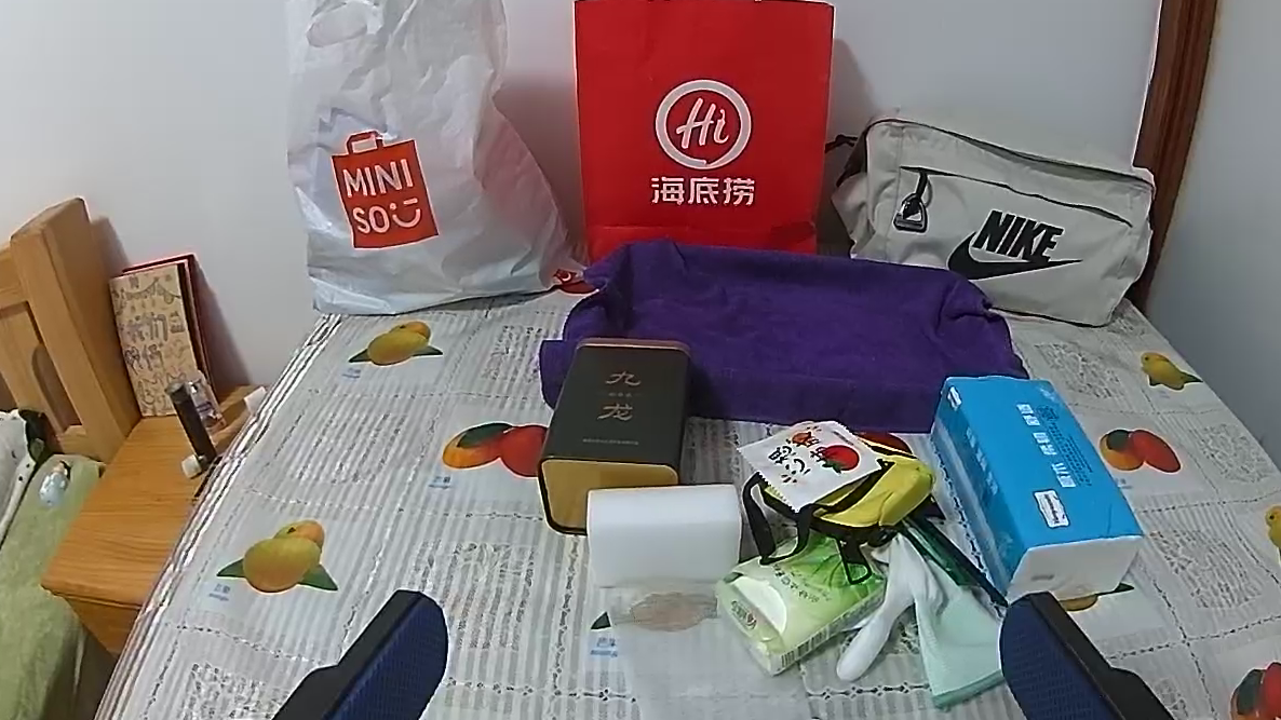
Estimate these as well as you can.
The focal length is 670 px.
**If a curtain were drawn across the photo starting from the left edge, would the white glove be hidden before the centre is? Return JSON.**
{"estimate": "no"}

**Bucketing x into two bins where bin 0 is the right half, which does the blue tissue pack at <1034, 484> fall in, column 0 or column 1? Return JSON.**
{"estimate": "column 0"}

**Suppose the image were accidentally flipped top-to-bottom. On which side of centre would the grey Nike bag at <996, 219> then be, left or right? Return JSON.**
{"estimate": "right"}

